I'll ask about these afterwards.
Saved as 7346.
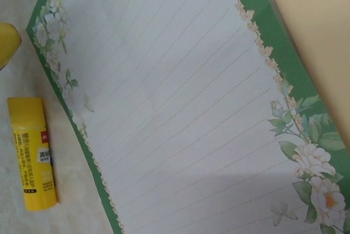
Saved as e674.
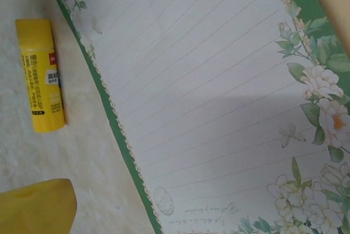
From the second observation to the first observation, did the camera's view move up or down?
up
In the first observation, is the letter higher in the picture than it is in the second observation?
no
